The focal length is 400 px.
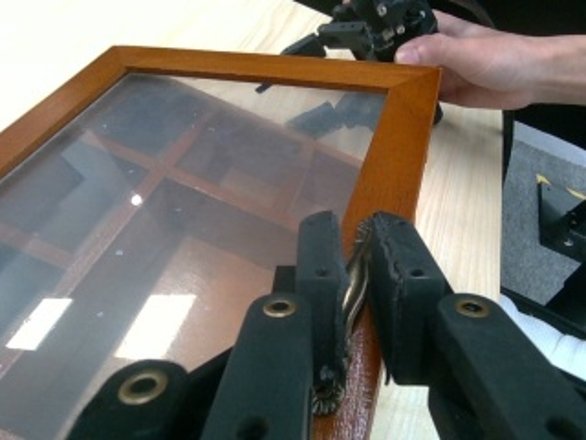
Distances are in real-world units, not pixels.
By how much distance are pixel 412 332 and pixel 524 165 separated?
5.998 feet

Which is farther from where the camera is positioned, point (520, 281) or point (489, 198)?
point (520, 281)

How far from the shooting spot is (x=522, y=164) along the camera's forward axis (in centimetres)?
161.8

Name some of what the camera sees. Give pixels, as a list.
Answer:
- small metal latch (352, 279)

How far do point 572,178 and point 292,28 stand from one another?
5.591ft

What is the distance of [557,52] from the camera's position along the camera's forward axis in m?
0.283

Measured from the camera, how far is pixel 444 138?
1.222ft

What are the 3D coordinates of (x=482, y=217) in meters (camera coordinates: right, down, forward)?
(0.159, -0.002, 0.325)

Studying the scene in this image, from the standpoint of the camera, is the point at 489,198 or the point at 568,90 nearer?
the point at 568,90

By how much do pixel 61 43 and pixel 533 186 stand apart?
1.680 meters

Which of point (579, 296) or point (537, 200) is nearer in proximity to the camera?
point (579, 296)

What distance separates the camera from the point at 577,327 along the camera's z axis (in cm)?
43.4

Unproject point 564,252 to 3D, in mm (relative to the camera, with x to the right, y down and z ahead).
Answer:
(980, 115, 1371)

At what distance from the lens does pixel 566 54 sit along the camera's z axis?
28.2 centimetres

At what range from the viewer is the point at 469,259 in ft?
0.969

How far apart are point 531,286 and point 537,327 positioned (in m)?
1.062

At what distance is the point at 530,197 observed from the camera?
1.504 meters

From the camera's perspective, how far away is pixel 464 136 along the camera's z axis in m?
0.383
